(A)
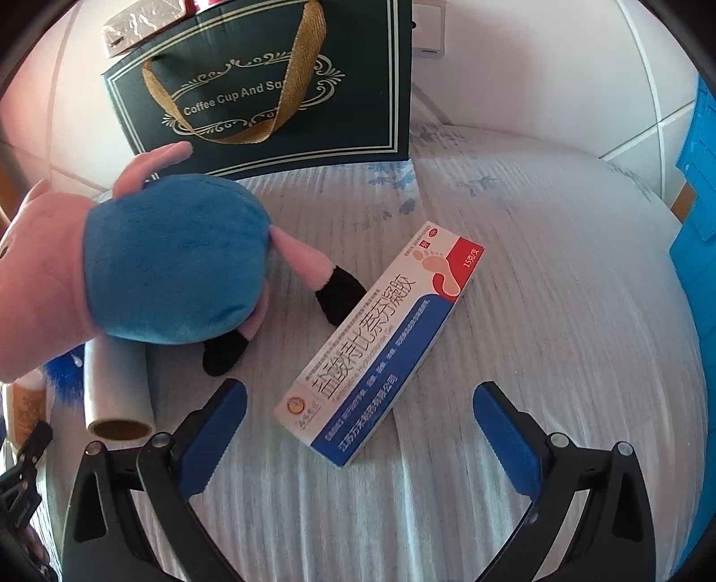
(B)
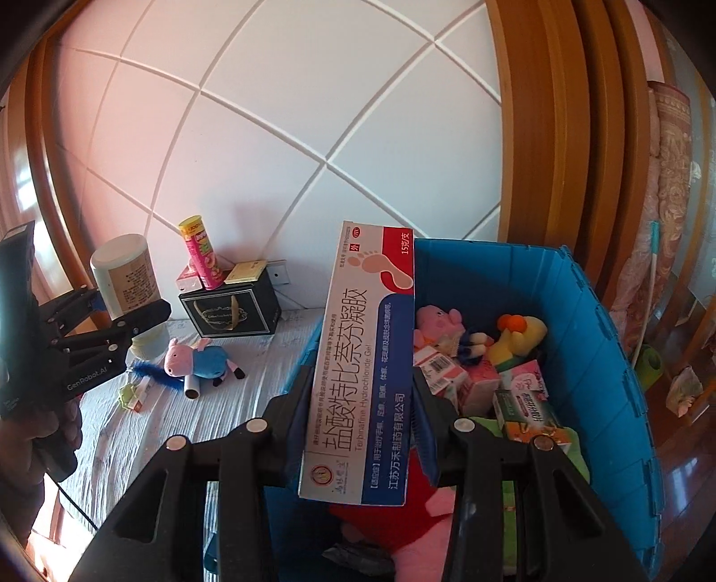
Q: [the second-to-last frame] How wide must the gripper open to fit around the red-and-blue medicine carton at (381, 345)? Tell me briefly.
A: About 3.9 centimeters, judging by the image.
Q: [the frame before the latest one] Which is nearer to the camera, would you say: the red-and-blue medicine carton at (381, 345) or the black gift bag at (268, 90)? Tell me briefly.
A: The red-and-blue medicine carton.
